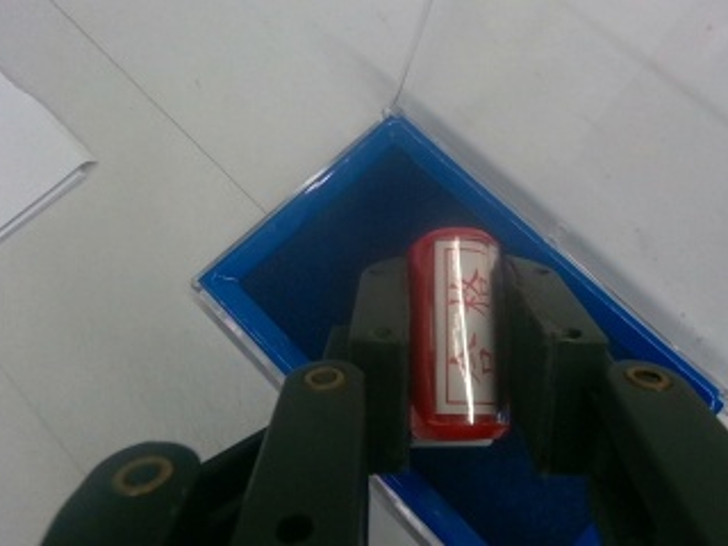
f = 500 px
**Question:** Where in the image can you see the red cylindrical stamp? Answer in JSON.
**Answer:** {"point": [453, 331]}

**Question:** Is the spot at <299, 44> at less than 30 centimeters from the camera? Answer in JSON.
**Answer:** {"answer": true}

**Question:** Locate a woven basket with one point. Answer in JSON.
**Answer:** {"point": null}

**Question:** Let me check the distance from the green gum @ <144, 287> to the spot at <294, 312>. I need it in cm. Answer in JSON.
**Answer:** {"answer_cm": null}

